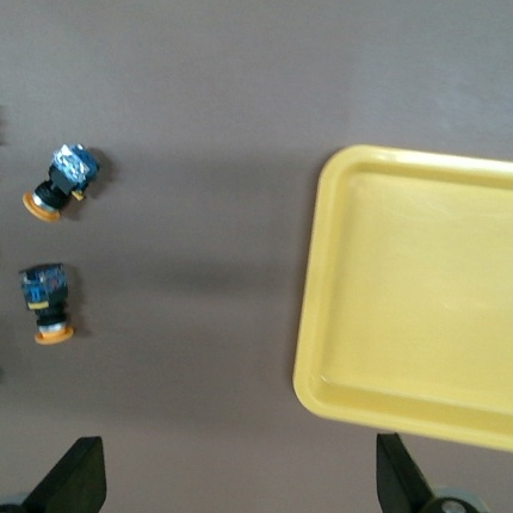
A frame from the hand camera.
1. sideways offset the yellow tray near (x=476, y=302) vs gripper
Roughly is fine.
21 centimetres right
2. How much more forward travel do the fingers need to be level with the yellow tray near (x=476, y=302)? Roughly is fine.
approximately 27 centimetres
